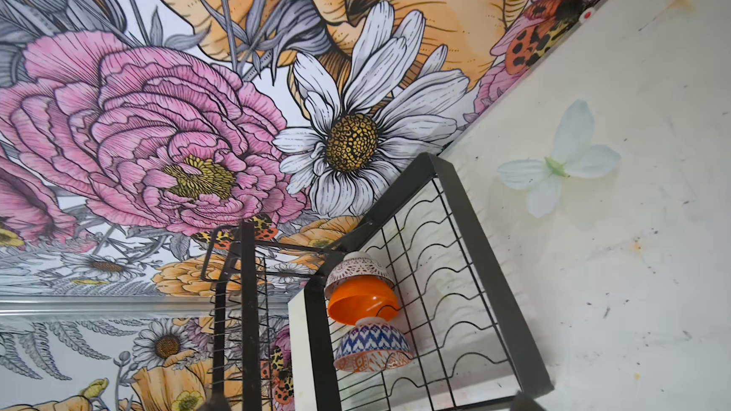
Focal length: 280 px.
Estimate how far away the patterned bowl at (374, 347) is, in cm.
38.4
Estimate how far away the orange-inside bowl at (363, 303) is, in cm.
44.7
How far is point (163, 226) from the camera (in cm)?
49.2
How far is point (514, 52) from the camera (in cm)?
33.4
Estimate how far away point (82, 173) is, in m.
0.370
